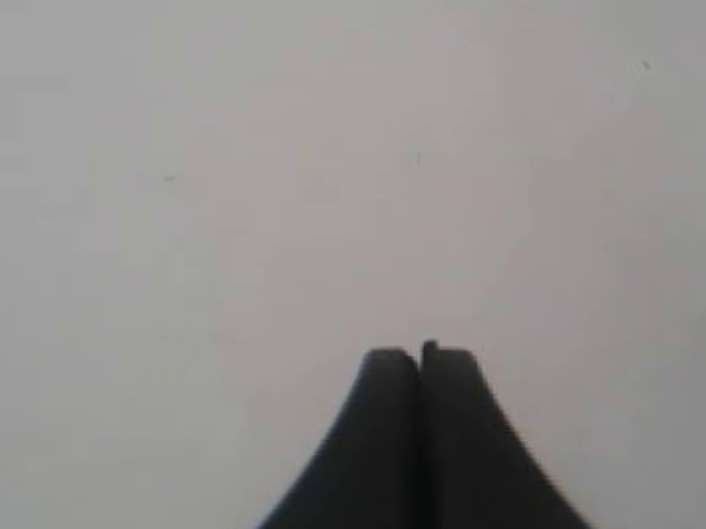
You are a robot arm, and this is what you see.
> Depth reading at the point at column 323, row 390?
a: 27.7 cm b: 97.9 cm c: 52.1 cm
a
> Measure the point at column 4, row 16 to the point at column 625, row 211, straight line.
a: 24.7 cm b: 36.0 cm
a
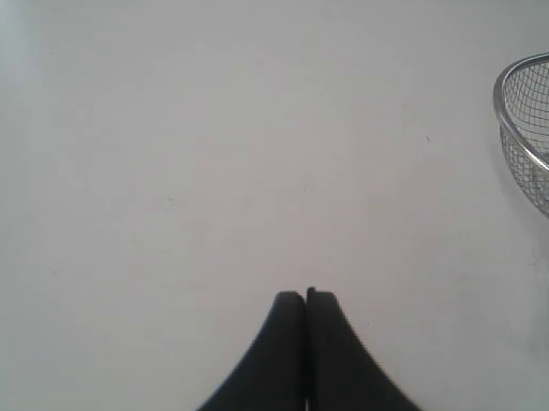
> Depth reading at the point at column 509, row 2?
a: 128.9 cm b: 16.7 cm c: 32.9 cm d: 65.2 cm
d
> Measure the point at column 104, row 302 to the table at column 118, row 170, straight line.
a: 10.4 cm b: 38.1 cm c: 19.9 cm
a
